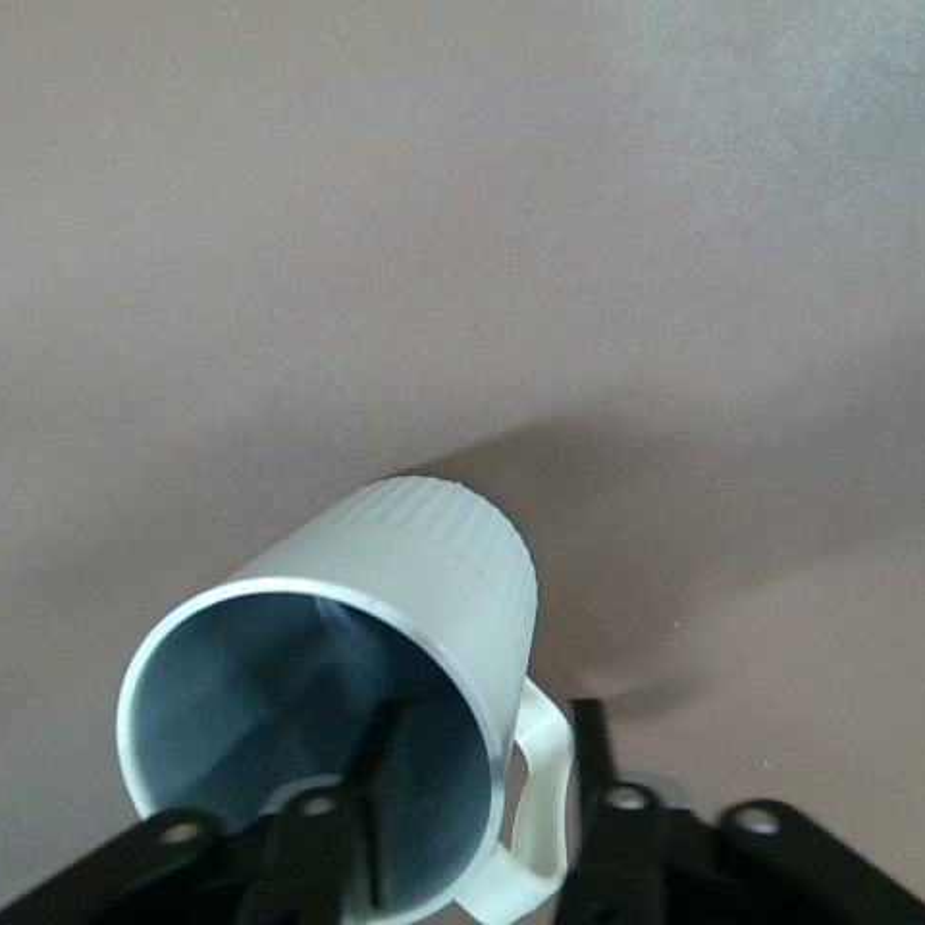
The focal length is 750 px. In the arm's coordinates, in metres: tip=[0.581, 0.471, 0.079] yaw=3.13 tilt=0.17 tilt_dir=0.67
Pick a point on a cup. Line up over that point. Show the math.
Cup: pixel (413, 579)
Where the gripper would land: (508, 683)
Error right in the picture ≈ -0.016 m
Error up in the picture ≈ 0.035 m
Picture right, in the arm's axes = (cos(yaw), sin(yaw)) = (cos(3.13), sin(3.13)) = (-1.000, 0.012)
Picture up, in the arm's axes = (-sin(yaw), cos(yaw)) = (-0.012, -1.000)
Move = error right × picture right + error up × picture up = -0.016 × (-1.000, 0.012) + 0.035 × (-0.012, -1.000) = (0.016, -0.035) m
Target = tip + move = (0.581, 0.471) + (0.016, -0.035) = (0.597, 0.436) m
Length of the move = √(0.016² + (-0.035)²) = 0.038 m
Lined up before the move (within 0.02 m)? 0.038 ≥ 0.02, so no
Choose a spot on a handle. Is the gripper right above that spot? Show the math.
Handle: pixel (540, 771)
Where the gripper would land: (508, 683)
Error right in the picture ≈ 0.005 m
Error up in the picture ≈ -0.040 m
Picture right, in the arm's axes = (cos(yaw), sin(yaw)) = (cos(3.13), sin(3.13)) = (-1.000, 0.012)
Picture up, in the arm's axes = (-sin(yaw), cos(yaw)) = (-0.012, -1.000)
Move = error right × picture right + error up × picture up = 0.005 × (-1.000, 0.012) + (-0.040) × (-0.012, -1.000) = (-0.005, 0.040) m
Target = tip + move = (0.581, 0.471) + (-0.005, 0.040) = (0.576, 0.511) m
Length of the move = √((-0.005)² + 0.040²) = 0.040 m
Lined up (within 0.02 m)? 0.040 ≥ 0.02, so no
